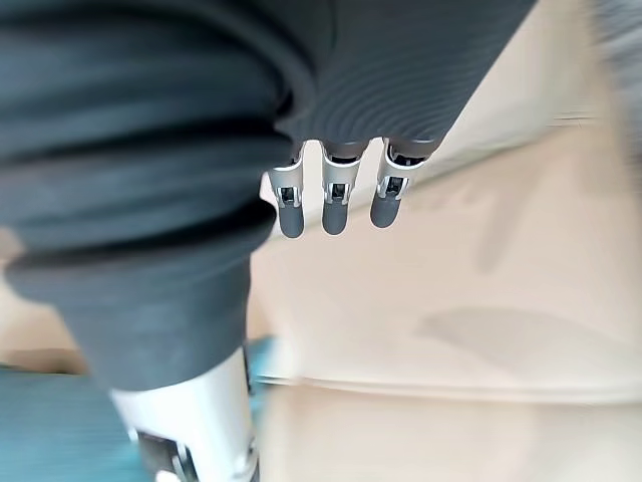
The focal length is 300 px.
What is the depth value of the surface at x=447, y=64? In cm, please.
6.3 cm.
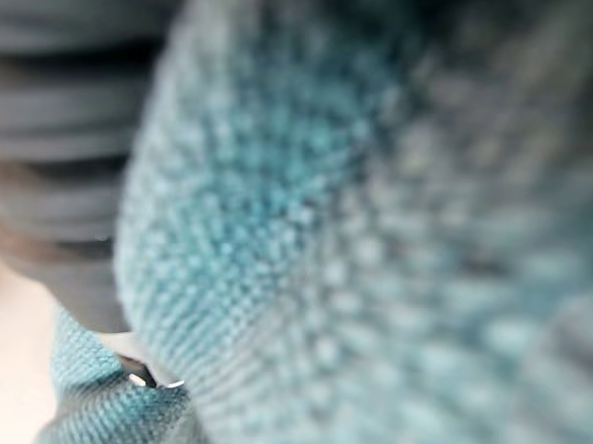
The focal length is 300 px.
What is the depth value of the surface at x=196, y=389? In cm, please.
8.6 cm.
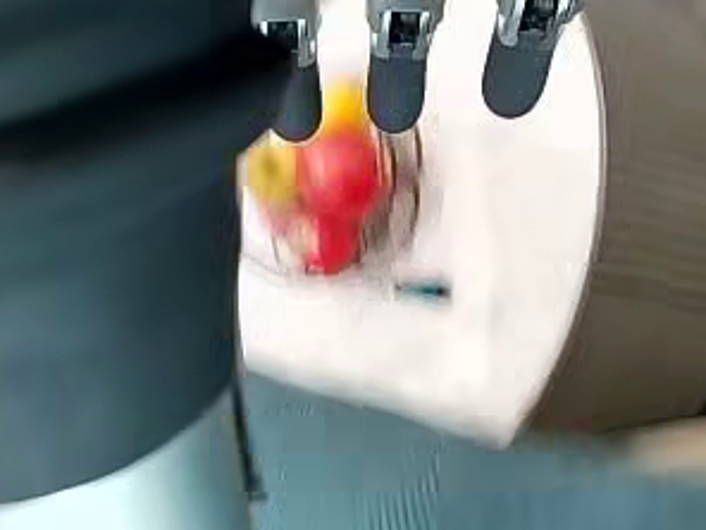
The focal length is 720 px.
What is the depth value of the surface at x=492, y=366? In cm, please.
56.2 cm.
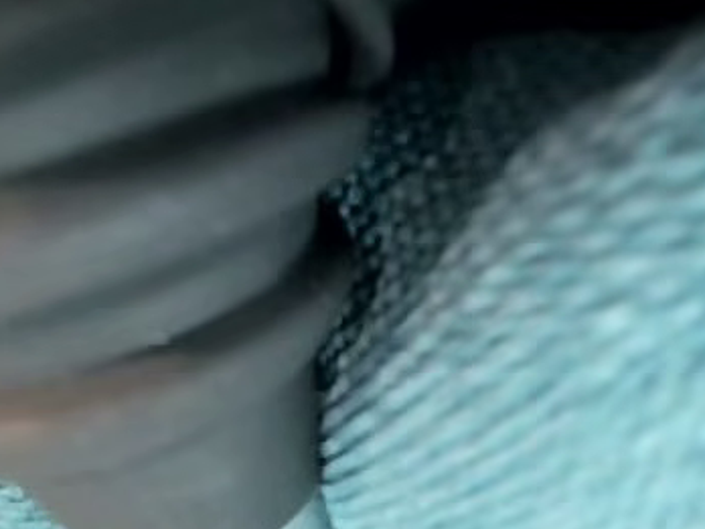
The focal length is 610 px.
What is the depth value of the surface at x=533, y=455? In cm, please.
6.7 cm.
